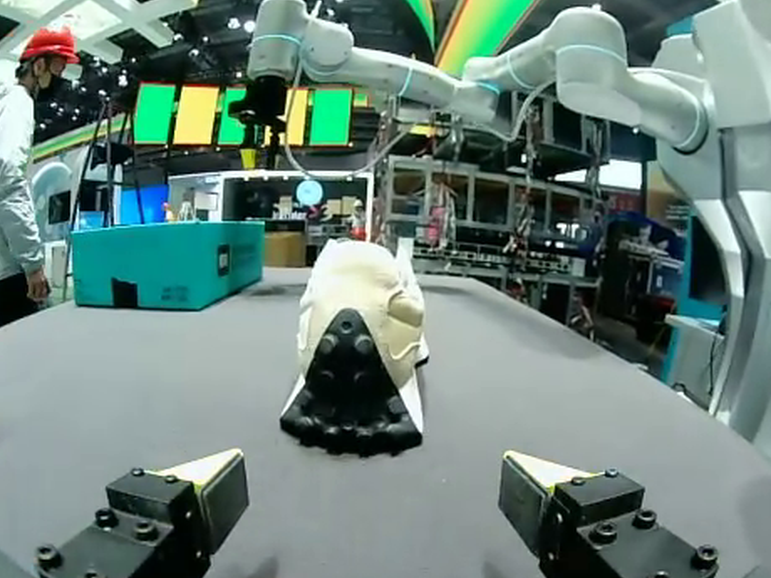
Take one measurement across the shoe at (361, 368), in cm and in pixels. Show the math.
Physical size ~ 12.1 cm
Opposite edges: (347, 450), (382, 249)
Size in pixels = sqrt((382 - 347)**2 + (450 - 249)**2) = 204 px
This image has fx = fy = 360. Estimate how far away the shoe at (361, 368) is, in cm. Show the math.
Depth = focal length * physical size / size in pixels = 360 * 12.1 / 204 = 21.4 cm
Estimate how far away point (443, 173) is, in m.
2.350
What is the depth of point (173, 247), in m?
0.467
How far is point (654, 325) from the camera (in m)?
3.414
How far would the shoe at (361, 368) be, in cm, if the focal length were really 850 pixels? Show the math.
Depth = focal length * physical size / size in pixels = 850 * 12.1 / 204 = 50.4 cm
